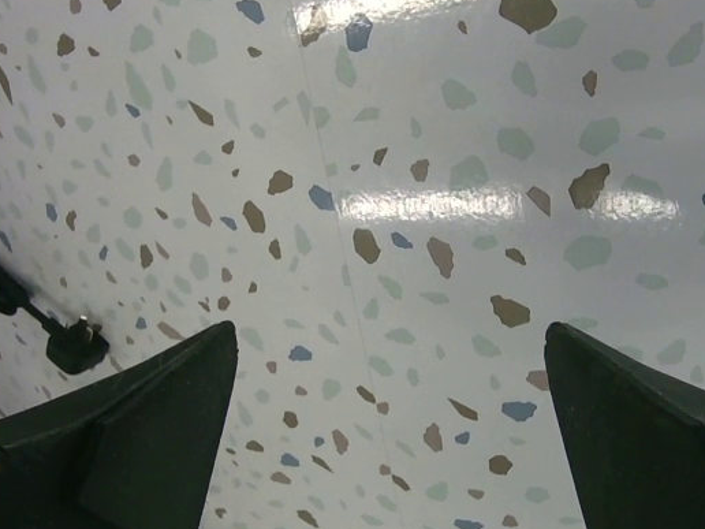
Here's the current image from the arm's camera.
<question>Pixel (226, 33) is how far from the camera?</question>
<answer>approx. 26 cm</answer>
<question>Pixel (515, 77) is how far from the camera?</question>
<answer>approx. 20 cm</answer>
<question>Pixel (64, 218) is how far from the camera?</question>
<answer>approx. 40 cm</answer>
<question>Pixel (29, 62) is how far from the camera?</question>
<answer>approx. 35 cm</answer>
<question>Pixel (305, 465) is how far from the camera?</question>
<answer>approx. 38 cm</answer>
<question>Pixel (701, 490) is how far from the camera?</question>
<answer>approx. 7 cm</answer>
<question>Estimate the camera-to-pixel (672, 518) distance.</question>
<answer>approx. 8 cm</answer>
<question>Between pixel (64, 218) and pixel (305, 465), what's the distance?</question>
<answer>approx. 25 cm</answer>
